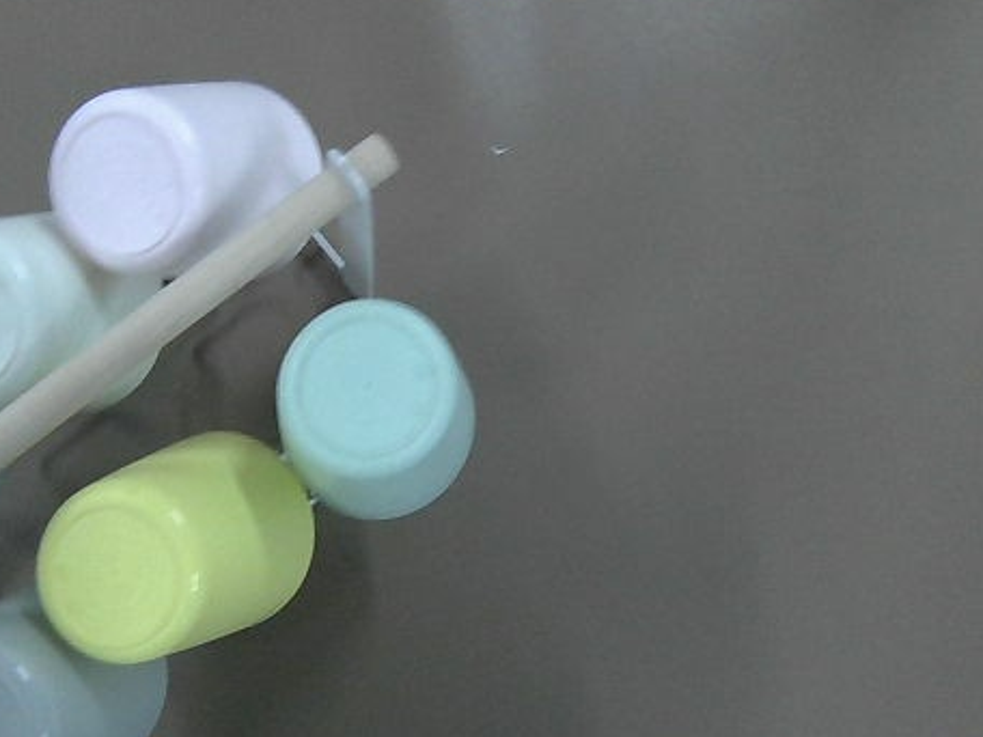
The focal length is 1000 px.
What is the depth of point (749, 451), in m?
0.486
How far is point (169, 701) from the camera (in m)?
0.452
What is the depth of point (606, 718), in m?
0.466
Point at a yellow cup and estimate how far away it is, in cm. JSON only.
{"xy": [173, 544], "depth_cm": 30.2}
